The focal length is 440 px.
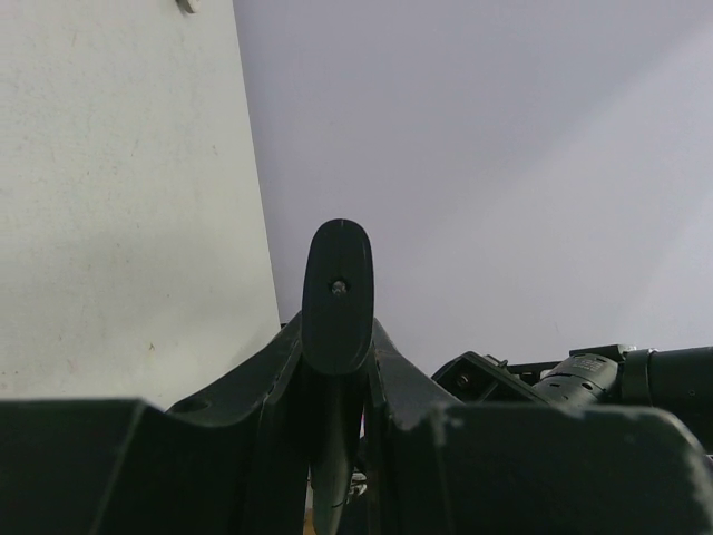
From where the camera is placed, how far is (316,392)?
0.287ft

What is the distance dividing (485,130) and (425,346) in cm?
41.8

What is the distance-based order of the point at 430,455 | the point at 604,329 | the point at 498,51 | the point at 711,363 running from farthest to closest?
the point at 604,329 → the point at 498,51 → the point at 711,363 → the point at 430,455

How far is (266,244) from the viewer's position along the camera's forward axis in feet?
2.655

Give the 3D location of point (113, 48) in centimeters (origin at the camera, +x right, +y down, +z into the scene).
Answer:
(-22.4, -20.8, 40.2)

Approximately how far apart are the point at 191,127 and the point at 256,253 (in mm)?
252

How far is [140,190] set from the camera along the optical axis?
425 mm

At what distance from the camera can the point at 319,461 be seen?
0.109m

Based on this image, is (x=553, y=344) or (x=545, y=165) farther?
(x=553, y=344)

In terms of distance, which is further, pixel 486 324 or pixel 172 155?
pixel 486 324

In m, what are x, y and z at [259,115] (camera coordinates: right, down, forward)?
(-0.177, -0.292, 0.813)

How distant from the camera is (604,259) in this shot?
812 millimetres

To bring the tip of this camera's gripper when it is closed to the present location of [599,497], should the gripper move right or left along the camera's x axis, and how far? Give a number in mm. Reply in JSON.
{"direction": "right", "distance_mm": 22}

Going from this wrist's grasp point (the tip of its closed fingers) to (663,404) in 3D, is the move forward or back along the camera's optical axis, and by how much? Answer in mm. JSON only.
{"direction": "forward", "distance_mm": 88}

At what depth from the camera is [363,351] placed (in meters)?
0.083

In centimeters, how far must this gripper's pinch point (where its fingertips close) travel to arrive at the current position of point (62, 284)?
26.4

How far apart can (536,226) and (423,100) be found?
31.0cm

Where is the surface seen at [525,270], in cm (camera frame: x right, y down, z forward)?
(32.3, -0.4, 82.5)

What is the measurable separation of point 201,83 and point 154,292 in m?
0.319

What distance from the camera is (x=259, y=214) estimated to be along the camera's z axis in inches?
30.73

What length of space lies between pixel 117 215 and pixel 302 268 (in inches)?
19.07

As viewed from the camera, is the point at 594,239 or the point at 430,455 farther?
the point at 594,239

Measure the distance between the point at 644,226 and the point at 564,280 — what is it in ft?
0.561

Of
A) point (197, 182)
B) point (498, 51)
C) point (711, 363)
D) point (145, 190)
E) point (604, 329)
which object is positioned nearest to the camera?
point (711, 363)

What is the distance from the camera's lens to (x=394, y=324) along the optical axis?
0.859 m

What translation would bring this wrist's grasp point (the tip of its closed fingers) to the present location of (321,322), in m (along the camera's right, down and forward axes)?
(-0.001, -0.007, -0.064)

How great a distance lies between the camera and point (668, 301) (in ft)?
2.682
